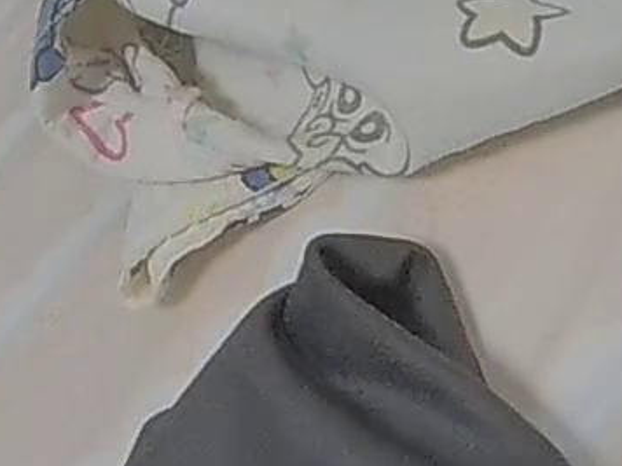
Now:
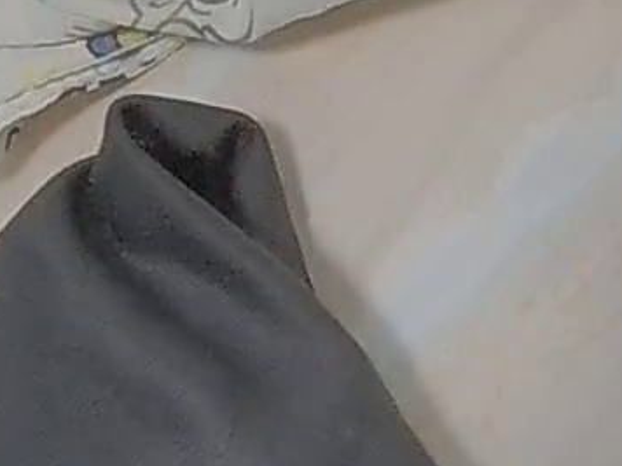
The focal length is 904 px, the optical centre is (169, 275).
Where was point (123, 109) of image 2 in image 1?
[318, 247]
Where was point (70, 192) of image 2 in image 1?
[270, 323]
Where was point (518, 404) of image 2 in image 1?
out of view
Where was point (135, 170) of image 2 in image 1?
[334, 301]
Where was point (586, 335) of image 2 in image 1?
out of view
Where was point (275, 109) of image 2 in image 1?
[435, 233]
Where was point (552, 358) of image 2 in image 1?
out of view
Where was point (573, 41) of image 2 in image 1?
out of view
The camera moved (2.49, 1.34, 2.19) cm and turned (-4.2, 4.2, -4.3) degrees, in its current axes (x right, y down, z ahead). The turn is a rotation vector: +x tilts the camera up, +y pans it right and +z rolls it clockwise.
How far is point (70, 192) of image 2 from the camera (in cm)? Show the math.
Same point in image 1: (270, 323)
Lens distortion: small
Corrected for the turn = (270, 323) rotated by (4.2, -4.2, 4.3) degrees = (202, 262)
Disparity in x = 202 - 70 = 132 px
Pixels from centre = 202 - 169 = 33 px
Depth = (focal length * move right - pixels from centre * move ahead) / disparity = (904 * 2.49 - 33 * 2.19) / 132 = (2250.96 - 72.27) / 132 = 2178.69 / 132 = 16.5 cm
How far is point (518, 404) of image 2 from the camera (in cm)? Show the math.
Same point in image 1: out of view, so can't triangulate
Depth ≈ 13.6 cm
